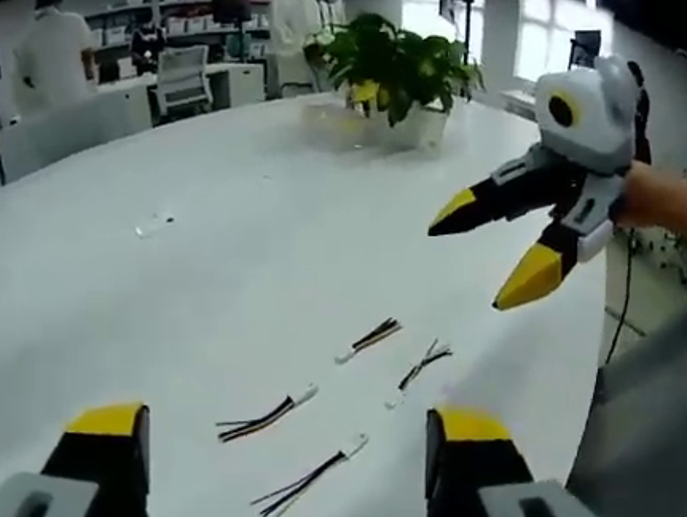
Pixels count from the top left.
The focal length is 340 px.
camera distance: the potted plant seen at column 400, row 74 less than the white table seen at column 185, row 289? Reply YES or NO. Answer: NO
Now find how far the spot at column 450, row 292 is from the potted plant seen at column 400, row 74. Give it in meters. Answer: Straight line: 0.503 m.
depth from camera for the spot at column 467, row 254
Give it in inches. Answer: Estimated at 17.7 in.
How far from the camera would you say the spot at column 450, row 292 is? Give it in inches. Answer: The depth is 15.1 in.
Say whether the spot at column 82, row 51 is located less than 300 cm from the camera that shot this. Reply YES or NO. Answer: YES
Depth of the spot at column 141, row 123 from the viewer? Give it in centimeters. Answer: About 243.1 cm.
